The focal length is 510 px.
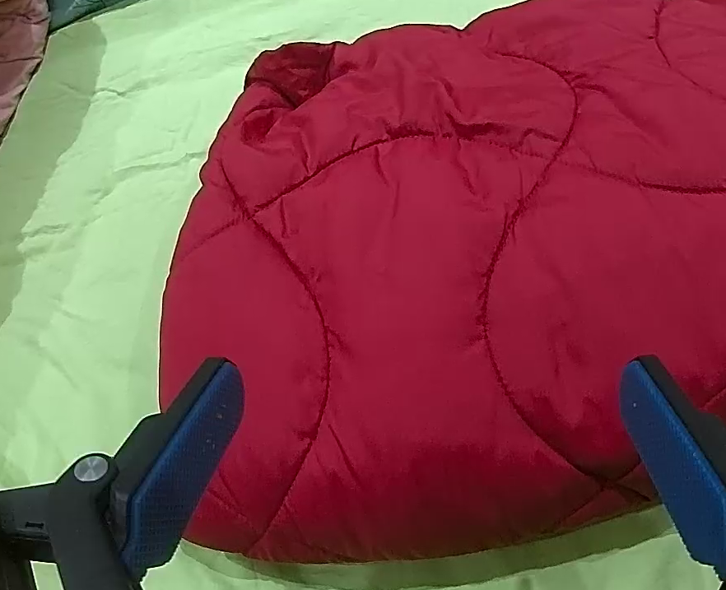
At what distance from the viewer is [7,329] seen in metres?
0.341

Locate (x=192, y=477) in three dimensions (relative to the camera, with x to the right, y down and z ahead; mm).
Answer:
(-35, 37, 93)

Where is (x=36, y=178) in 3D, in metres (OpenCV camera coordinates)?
(-0.339, -0.103, 0.433)

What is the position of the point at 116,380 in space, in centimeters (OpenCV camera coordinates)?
(-15.9, 5.9, 29.7)

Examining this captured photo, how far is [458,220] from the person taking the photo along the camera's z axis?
19.5 cm

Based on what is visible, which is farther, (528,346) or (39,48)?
(39,48)

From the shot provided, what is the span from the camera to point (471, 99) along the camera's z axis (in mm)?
234

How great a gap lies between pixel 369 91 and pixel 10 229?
379mm

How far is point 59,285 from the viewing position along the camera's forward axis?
1.161ft

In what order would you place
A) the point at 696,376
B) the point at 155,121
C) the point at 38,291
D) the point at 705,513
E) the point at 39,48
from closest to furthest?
the point at 705,513 → the point at 696,376 → the point at 38,291 → the point at 155,121 → the point at 39,48

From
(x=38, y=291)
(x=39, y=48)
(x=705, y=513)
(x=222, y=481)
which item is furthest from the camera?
(x=39, y=48)

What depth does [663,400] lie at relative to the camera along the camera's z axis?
87mm

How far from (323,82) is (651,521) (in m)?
0.306

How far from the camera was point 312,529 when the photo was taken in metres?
0.179

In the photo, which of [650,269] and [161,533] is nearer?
[161,533]

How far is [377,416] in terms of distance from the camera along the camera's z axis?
0.173 meters

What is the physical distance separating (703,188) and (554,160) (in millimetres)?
67

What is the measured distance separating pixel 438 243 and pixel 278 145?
0.110 m

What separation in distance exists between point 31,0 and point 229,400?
67.1 centimetres

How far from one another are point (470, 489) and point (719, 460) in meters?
0.107

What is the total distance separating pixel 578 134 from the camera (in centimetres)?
20.4

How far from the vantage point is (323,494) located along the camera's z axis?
17.4cm

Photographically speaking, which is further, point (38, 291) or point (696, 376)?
point (38, 291)
